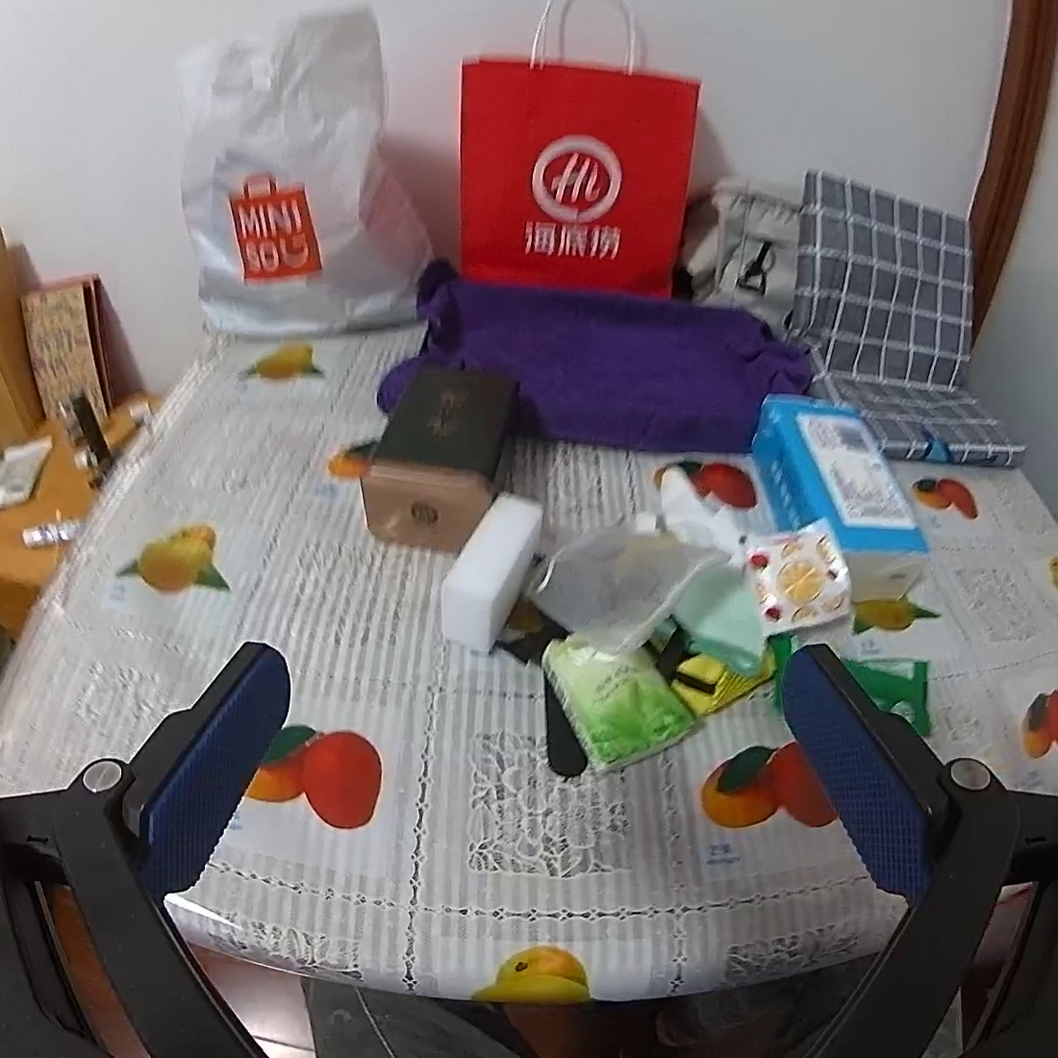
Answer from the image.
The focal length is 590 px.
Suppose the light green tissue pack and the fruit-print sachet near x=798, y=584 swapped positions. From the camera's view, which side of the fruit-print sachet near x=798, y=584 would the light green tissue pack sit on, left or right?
Right
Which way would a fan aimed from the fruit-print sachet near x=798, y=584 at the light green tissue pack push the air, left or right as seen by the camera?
Left
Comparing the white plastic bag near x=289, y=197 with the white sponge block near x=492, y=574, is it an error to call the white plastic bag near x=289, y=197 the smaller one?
Yes
